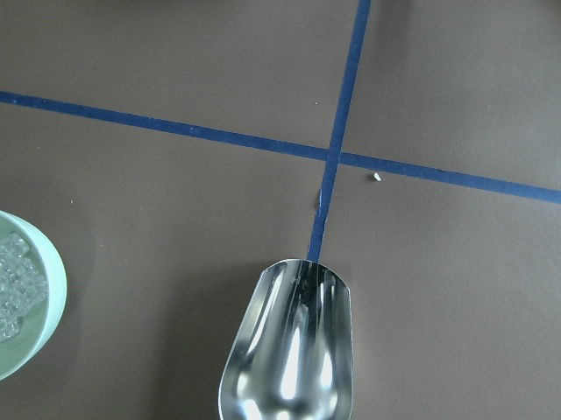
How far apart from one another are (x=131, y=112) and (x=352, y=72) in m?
0.19

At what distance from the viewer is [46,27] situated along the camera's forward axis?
0.36 metres

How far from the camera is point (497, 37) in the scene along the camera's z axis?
33.0cm

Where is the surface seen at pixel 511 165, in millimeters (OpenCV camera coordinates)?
(185, -35, 325)

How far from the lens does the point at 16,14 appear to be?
365mm

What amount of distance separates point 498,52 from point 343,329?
0.26m

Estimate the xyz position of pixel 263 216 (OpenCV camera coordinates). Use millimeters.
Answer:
(-15, 7, 341)

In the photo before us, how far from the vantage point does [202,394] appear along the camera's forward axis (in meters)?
0.34

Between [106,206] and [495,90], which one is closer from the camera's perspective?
[495,90]

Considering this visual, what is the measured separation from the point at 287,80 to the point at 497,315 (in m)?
0.26

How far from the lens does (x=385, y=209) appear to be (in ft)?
1.09

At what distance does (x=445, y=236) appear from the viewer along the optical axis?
1.076 feet

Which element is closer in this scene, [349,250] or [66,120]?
[349,250]

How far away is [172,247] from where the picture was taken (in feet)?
1.14

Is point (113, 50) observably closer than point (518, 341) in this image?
No

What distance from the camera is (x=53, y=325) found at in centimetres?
32.1

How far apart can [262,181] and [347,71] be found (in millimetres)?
116

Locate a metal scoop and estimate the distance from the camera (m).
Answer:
(294, 351), 0.311 m
